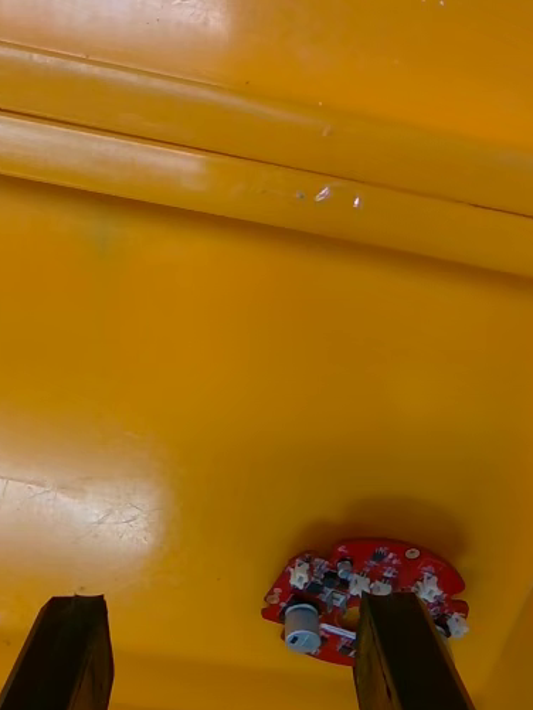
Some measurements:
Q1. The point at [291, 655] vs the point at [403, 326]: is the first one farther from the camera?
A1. yes

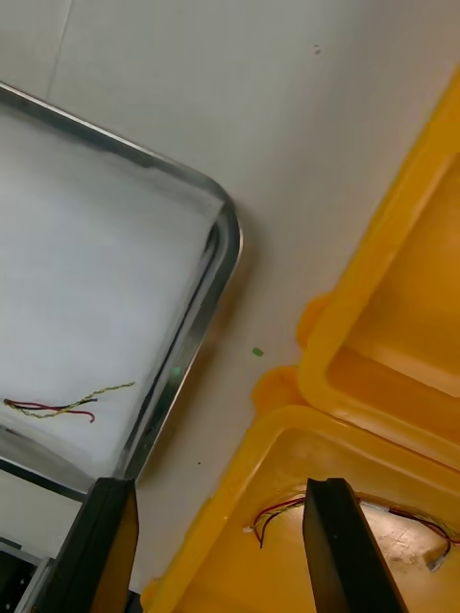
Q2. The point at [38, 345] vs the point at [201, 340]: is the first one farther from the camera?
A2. yes

